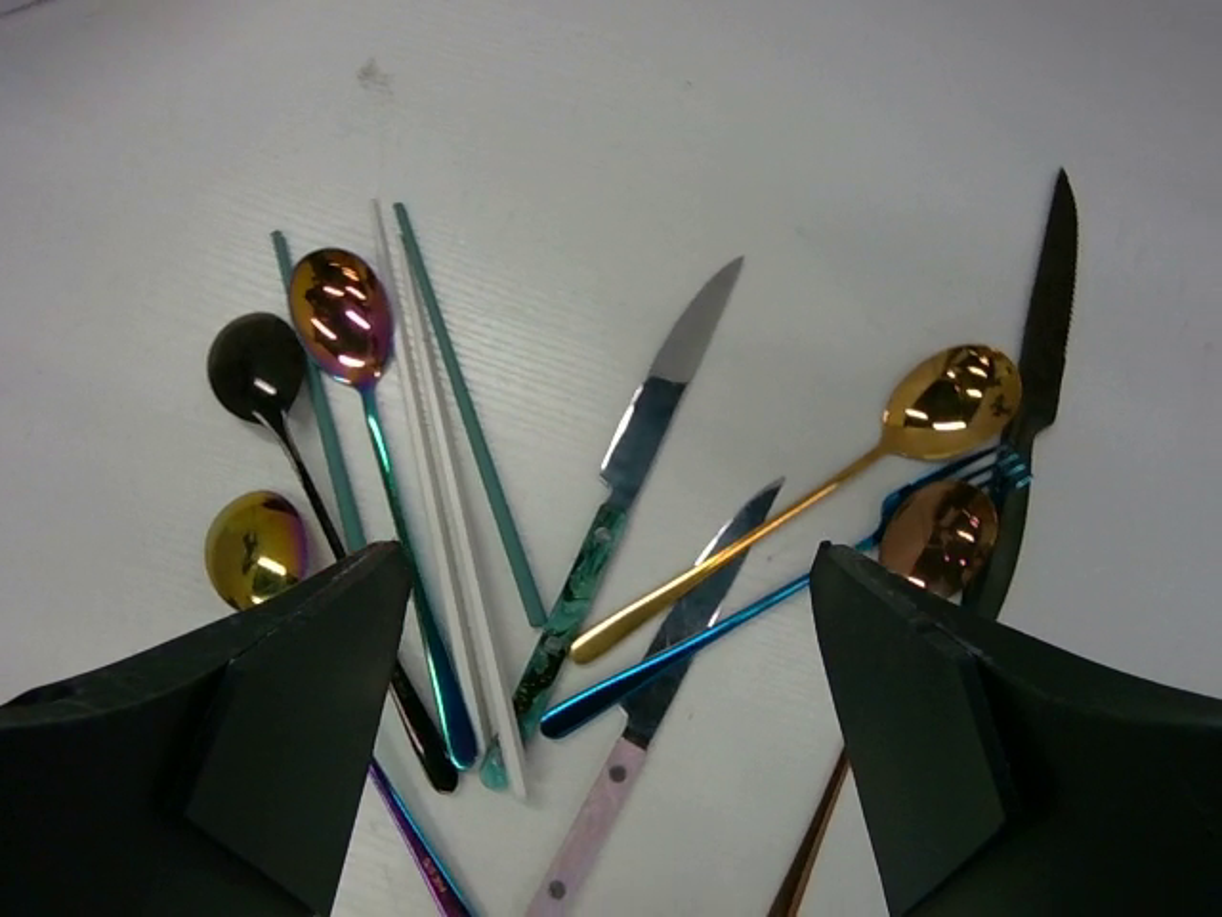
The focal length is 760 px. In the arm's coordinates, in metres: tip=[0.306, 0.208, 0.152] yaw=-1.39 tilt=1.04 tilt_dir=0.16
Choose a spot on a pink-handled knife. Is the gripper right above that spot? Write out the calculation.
Pink-handled knife: at (646, 705)
Where the gripper would land: (601, 578)
Gap right in the image ≈ 0.017 m
Gap up in the image ≈ -0.049 m
Image right, in the arm's axes = (cos(yaw), sin(yaw)) = (cos(-1.39), sin(-1.39)) = (0.180, -0.984)
Image up, in the arm's axes = (-sin(yaw), cos(yaw)) = (0.984, 0.180)
Move = gap right · image right + gap up · image up = 0.017 · (0.180, -0.984) + (-0.049) · (0.984, 0.180) = (-0.045, -0.026) m
New position = tip + move = (0.306, 0.208) + (-0.045, -0.026) = (0.261, 0.182) m
Length of the move = √((-0.045)² + (-0.026)²) = 0.052 m
Lined up (within 0.02 m)? 0.052 ≥ 0.02, so no
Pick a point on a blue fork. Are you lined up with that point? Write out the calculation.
Blue fork: at (995, 469)
Where the gripper would land: (601, 578)
Gap right in the image ≈ 0.157 m
Gap up in the image ≈ 0.041 m
Image right, in the arm's axes = (cos(yaw), sin(yaw)) = (cos(-1.39), sin(-1.39)) = (0.180, -0.984)
Image up, in the arm's axes = (-sin(yaw), cos(yaw)) = (0.984, 0.180)
Move = gap right · image right + gap up · image up = 0.157 · (0.180, -0.984) + 0.041 · (0.984, 0.180) = (0.069, -0.147) m
New position = tip + move = (0.306, 0.208) + (0.069, -0.147) = (0.375, 0.061) m
Length of the move = √(0.069² + (-0.147)²) = 0.162 m
Lined up (within 0.02 m)? 0.162 ≥ 0.02, so no
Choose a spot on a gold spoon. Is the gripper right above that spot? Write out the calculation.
Gold spoon: at (961, 396)
Where the gripper would land: (601, 578)
Gap right in the image ≈ 0.139 m
Gap up in the image ≈ 0.068 m
Image right, in the arm's axes = (cos(yaw), sin(yaw)) = (cos(-1.39), sin(-1.39)) = (0.180, -0.984)
Image up, in the arm's axes = (-sin(yaw), cos(yaw)) = (0.984, 0.180)
Move = gap right · image right + gap up · image up = 0.139 · (0.180, -0.984) + 0.068 · (0.984, 0.180) = (0.092, -0.125) m
New position = tip + move = (0.306, 0.208) + (0.092, -0.125) = (0.398, 0.083) m
Length of the move = √(0.092² + (-0.125)²) = 0.155 m
Lined up (within 0.02 m)? 0.155 ≥ 0.02, so no
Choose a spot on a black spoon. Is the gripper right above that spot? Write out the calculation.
Black spoon: at (256, 358)
Where the gripper would land: (601, 578)
Gap right in the image ≈ -0.136 m
Gap up in the image ≈ 0.085 m
Image right, in the arm's axes = (cos(yaw), sin(yaw)) = (cos(-1.39), sin(-1.39)) = (0.180, -0.984)
Image up, in the arm's axes = (-sin(yaw), cos(yaw)) = (0.984, 0.180)
Move = gap right · image right + gap up · image up = -0.136 · (0.180, -0.984) + 0.085 · (0.984, 0.180) = (0.059, 0.149) m
New position = tip + move = (0.306, 0.208) + (0.059, 0.149) = (0.365, 0.357) m
Length of the move = √(0.059² + 0.149²) = 0.160 m
Lined up (within 0.02 m)? 0.160 ≥ 0.02, so no
